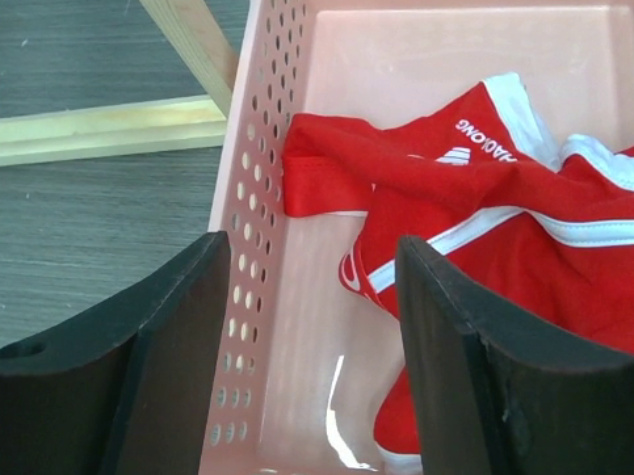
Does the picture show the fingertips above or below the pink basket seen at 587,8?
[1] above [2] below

[2]

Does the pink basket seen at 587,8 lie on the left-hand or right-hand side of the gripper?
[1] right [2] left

[1]

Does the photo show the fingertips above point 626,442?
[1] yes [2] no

[1]

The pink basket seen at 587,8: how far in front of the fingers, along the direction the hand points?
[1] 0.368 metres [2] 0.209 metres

[2]

